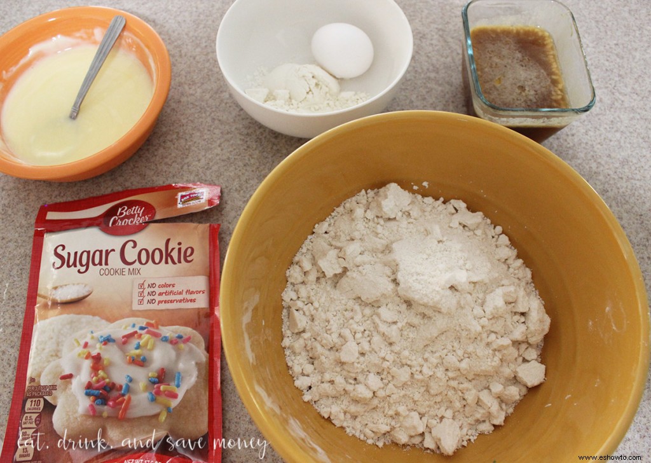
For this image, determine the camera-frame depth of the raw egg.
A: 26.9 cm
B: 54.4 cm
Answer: B
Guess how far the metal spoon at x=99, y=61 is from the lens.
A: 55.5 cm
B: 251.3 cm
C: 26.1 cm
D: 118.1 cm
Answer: A
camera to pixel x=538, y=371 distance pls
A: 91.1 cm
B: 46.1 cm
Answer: B
